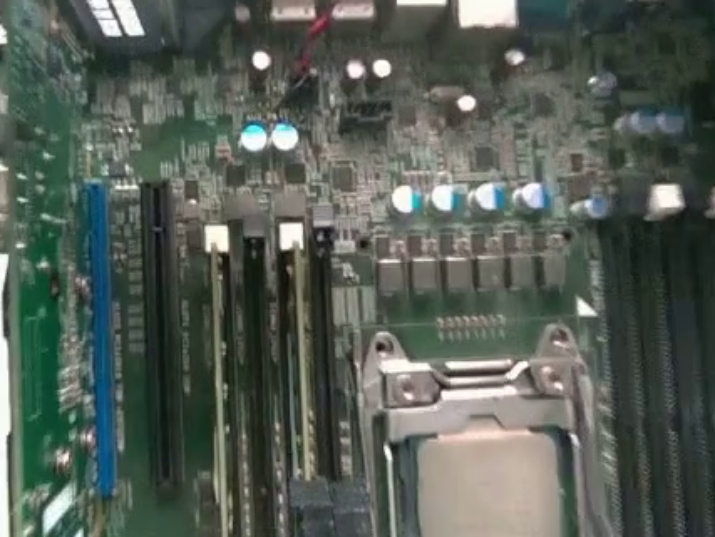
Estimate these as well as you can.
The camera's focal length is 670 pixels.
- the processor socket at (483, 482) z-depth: 205 mm
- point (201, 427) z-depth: 198 mm
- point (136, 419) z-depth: 196 mm
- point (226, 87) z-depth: 205 mm
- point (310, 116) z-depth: 209 mm
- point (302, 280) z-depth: 202 mm
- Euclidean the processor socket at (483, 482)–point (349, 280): 73 mm
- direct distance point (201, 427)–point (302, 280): 54 mm
